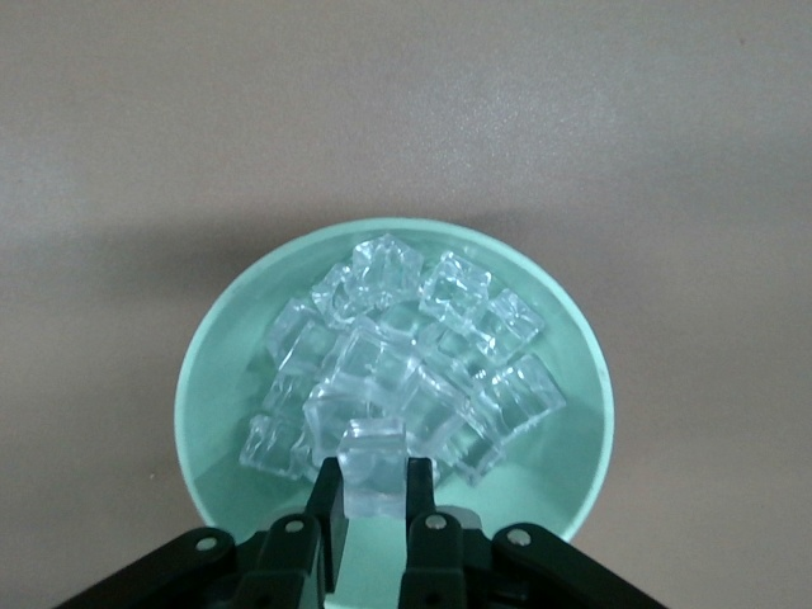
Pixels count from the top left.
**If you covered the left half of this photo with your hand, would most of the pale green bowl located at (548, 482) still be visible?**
yes

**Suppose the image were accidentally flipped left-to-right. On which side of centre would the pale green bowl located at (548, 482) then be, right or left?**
left

